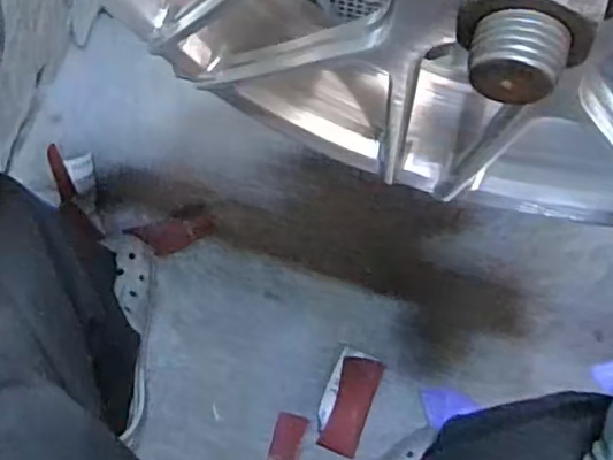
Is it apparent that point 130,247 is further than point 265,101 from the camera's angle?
Yes

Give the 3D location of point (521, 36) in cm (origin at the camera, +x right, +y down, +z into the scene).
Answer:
(8.3, -7.6, 28.1)

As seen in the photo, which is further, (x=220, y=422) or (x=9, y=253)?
(x=220, y=422)

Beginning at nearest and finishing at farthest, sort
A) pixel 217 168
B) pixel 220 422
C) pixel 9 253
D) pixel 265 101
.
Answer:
1. pixel 9 253
2. pixel 265 101
3. pixel 220 422
4. pixel 217 168

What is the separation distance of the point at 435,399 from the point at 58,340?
0.54 meters

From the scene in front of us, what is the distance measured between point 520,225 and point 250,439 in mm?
452

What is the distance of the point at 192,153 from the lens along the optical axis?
955 mm

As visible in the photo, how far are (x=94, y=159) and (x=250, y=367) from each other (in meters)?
0.35

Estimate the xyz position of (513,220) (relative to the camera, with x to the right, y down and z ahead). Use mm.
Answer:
(276, -14, 978)

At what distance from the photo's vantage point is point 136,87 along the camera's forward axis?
98.2 cm

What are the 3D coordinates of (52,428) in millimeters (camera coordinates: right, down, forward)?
(-173, 135, 477)

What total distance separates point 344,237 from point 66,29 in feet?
1.64

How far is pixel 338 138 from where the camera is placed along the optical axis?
543 mm

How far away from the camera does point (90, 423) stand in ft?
1.65

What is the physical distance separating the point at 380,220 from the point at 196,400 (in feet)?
1.17

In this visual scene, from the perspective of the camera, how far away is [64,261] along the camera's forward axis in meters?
0.52

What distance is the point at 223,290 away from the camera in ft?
3.00

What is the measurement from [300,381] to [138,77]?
1.556ft

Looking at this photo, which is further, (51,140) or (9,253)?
(51,140)

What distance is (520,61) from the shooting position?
279mm

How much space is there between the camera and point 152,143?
962 millimetres

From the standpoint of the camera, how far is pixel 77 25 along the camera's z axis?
994 mm

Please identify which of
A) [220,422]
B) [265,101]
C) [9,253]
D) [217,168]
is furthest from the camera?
[217,168]
